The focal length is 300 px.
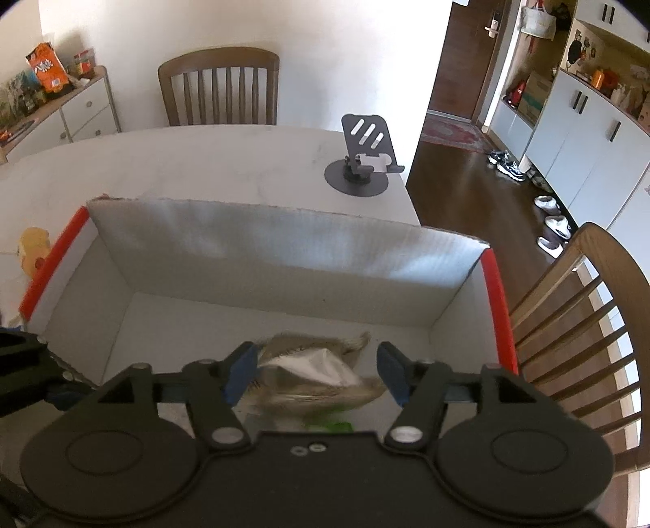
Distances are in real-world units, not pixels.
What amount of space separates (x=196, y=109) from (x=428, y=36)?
0.903 m

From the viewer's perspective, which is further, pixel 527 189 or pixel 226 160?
pixel 527 189

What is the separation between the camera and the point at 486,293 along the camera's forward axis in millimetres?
153

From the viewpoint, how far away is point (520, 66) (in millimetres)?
1671

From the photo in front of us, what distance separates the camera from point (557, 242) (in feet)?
4.783

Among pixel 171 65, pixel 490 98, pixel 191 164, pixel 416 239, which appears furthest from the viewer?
pixel 490 98

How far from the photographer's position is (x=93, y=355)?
0.605 feet

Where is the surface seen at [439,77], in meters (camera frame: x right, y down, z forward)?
(1.095, -1.792, 2.122)

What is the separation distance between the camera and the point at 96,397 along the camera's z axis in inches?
2.39

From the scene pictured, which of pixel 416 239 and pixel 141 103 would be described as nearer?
pixel 416 239

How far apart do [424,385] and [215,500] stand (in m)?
0.065

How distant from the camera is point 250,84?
2.965 ft

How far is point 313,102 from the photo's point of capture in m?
1.006

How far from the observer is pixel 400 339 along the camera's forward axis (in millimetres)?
238

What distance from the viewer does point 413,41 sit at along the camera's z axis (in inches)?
30.43

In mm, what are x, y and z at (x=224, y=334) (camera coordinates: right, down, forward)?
(-74, 46, 232)

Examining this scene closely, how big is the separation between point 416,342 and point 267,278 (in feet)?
0.428

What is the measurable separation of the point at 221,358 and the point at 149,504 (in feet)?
0.644

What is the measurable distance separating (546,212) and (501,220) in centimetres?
53.2

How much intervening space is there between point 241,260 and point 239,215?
3.9 cm

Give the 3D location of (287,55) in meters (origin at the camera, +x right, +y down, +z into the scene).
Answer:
(-0.107, -0.776, 0.847)

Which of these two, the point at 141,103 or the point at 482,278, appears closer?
the point at 482,278

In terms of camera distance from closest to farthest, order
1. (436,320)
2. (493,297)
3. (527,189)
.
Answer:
1. (493,297)
2. (436,320)
3. (527,189)
